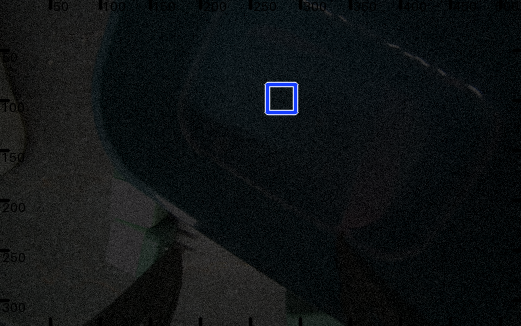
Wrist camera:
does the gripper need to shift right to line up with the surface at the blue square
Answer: yes
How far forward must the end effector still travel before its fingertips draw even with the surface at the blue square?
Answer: 8.8 centimetres
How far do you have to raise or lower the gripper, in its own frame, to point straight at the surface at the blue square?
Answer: 6.4 centimetres up
